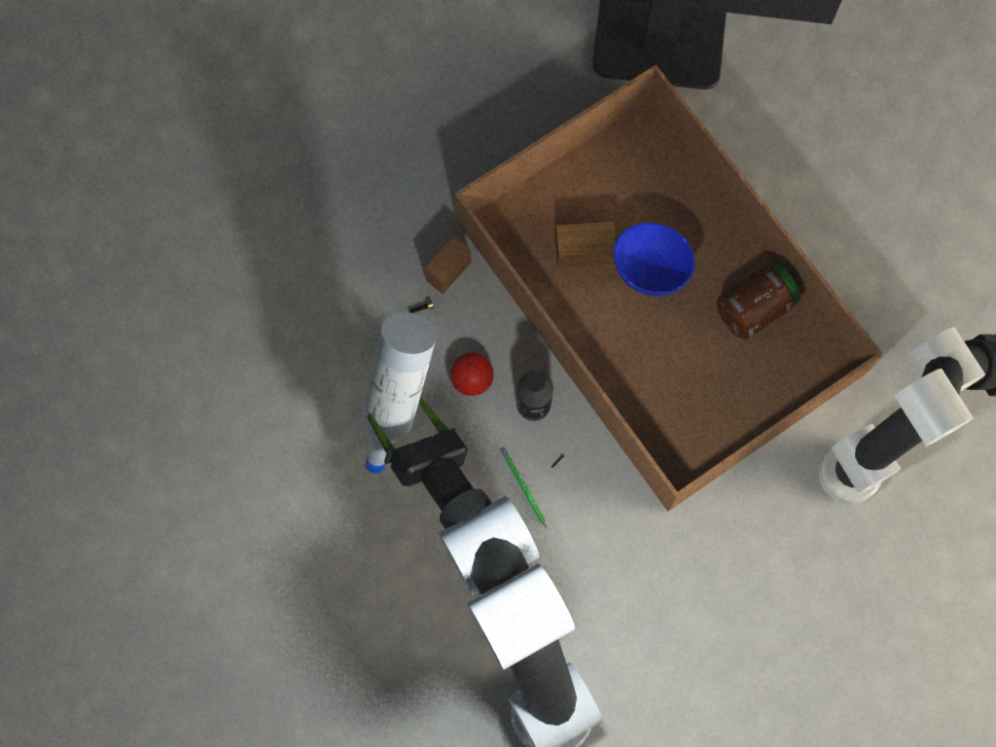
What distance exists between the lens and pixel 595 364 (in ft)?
8.234

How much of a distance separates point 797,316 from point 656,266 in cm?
24.7

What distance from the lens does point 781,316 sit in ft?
8.308

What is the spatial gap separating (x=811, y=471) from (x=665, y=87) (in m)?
0.670

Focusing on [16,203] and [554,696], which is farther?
[16,203]

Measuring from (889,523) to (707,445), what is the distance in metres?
0.312

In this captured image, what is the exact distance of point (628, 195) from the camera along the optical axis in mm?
2587

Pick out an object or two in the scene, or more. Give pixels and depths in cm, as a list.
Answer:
- box [447, 265]: 248.3 cm

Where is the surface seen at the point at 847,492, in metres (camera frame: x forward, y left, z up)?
(2.423, -0.551, -0.188)

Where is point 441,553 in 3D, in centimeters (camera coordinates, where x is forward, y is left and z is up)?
(243.0, 9.0, -28.5)

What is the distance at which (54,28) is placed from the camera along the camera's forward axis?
8.756 feet

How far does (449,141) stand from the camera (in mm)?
2616

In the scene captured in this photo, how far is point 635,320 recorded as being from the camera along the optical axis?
253.0 centimetres

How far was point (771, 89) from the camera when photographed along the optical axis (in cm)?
264.3

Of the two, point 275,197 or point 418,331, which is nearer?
point 418,331

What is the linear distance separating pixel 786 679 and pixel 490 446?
0.587m

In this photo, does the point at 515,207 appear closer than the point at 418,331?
No

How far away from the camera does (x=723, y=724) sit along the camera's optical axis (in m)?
2.362
